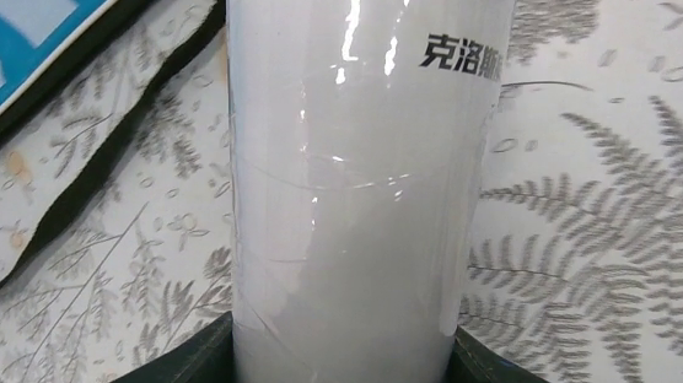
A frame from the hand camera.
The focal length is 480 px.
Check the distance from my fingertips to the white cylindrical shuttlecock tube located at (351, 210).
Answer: Approximately 6.8 centimetres.
